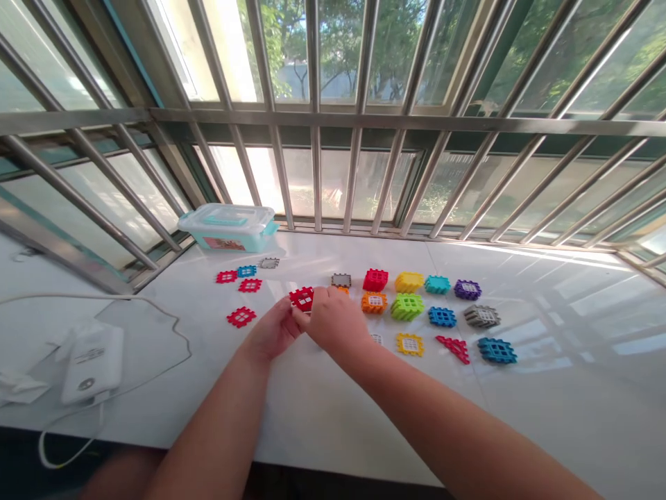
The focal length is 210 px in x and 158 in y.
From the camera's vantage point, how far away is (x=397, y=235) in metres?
0.755

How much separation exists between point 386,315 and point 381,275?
122 millimetres

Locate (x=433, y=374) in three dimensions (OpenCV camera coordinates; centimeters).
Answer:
(18.6, 30.3, 39.0)

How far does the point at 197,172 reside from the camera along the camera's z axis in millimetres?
695

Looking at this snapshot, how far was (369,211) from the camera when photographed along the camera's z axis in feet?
12.451

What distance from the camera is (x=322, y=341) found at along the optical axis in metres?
0.310

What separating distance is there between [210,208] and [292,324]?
0.545 meters

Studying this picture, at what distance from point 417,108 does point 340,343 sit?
63.5cm

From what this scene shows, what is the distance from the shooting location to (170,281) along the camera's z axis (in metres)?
0.599

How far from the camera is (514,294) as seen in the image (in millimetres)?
1032

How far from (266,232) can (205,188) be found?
0.338 meters

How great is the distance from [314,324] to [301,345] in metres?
0.135

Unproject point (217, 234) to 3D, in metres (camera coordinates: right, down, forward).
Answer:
(-0.332, -0.058, 0.618)

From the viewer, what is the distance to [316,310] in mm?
332

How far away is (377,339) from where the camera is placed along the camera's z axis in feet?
1.450

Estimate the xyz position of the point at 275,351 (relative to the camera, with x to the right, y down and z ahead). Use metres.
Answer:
(-0.105, 0.246, 0.388)

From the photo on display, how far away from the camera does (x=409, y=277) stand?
0.525 metres
